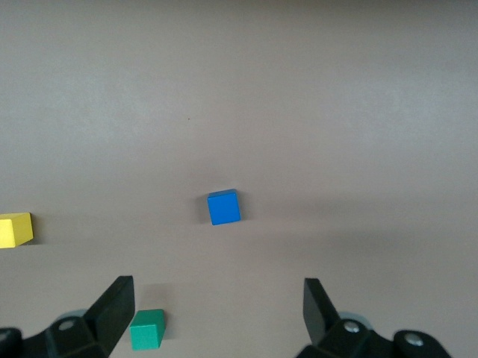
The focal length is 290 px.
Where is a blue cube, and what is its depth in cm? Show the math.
Pixel: (224, 207)
Opposite edges: (208, 210), (239, 204)
Size in the image = sqrt((239 - 208)^2 + (210 - 204)^2) = 32 px
Real size ≈ 5.3 cm
Depth = focal length * real size / size in the image = 290 * 5.3 / 32 = 48.0 cm
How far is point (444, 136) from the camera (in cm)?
54.7
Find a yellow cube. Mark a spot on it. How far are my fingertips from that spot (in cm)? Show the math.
Where the fingertips would meet: at (221, 285), depth ≈ 16.4 cm
Yellow cube: at (15, 230), depth ≈ 48.2 cm
Forward = object depth - fingertip depth = 48.2 - 16.4 = 31.8 cm
Right of the fingertips ≈ -36.9 cm
Down from the fingertips ≈ 2.5 cm
Distance = sqrt(forward^2 + right^2 + down^2) = sqrt(31.8^2 + (-36.9)^2 + 2.5^2) = 48.8 cm
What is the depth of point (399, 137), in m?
0.543
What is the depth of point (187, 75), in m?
0.508
